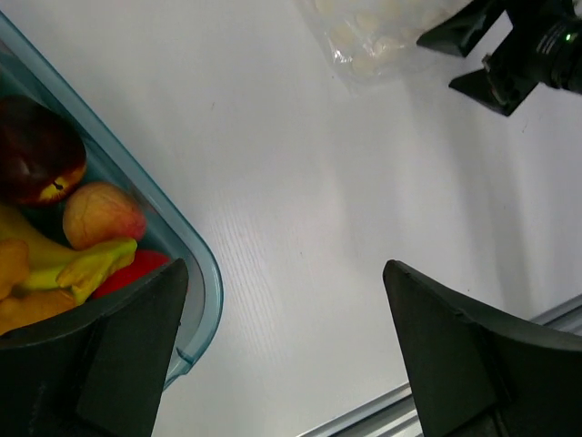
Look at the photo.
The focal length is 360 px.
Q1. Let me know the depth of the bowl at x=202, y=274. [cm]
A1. The depth is 29.5 centimeters.

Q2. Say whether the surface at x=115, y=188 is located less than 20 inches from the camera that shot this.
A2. Yep.

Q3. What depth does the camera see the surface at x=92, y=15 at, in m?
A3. Estimated at 0.325 meters.

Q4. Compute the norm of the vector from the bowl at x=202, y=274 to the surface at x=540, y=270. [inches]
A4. Somewhere around 21.4 inches.

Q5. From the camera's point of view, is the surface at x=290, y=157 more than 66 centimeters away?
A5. Nope.

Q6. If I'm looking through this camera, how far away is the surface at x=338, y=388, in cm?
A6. 44.2 centimeters from the camera.

